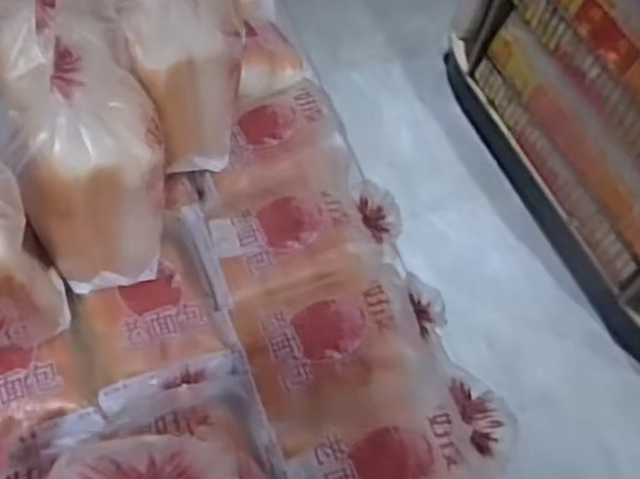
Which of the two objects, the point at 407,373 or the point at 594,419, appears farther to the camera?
the point at 594,419

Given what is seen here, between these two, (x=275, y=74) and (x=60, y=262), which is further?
(x=275, y=74)

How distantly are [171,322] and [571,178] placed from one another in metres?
1.40

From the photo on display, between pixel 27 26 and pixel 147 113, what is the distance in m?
0.14

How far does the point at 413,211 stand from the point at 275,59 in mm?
1046

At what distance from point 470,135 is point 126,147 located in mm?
1713

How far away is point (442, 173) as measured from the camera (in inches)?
76.01

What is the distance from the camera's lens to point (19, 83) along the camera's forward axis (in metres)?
0.64

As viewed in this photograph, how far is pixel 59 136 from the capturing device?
0.56 m

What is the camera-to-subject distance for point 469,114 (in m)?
2.20

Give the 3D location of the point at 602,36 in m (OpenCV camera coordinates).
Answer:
(0.627, -0.454, 1.657)

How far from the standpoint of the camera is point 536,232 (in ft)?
6.55

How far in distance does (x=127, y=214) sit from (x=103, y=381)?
180mm

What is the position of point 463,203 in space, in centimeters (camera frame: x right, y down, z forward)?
(36.4, -9.2, 186.3)

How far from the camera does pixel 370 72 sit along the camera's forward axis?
2194mm

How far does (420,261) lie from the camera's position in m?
1.90

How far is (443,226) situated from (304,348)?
123.4 centimetres

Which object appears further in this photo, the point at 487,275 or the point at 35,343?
the point at 487,275

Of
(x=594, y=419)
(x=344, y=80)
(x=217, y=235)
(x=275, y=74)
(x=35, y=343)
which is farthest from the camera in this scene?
(x=344, y=80)

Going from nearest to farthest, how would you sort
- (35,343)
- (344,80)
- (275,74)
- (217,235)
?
(35,343)
(217,235)
(275,74)
(344,80)

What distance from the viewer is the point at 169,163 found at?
0.78 m

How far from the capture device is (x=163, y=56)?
2.272ft

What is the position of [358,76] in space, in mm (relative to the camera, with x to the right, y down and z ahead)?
(109, -485, 2140)
